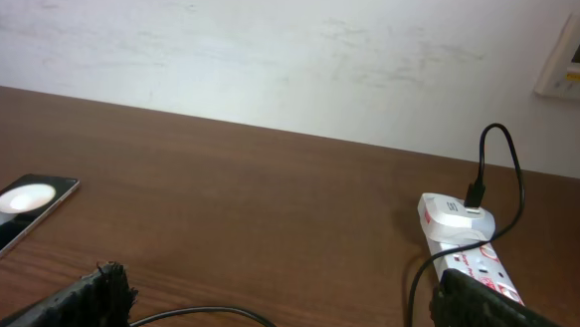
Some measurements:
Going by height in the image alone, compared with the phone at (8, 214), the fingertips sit lower.
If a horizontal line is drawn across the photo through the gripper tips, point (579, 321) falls below it.
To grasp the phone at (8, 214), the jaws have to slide left.
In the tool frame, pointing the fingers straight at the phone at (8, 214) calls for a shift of 29.9 cm to the left and 12.2 cm down.
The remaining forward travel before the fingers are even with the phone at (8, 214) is 21.6 cm.
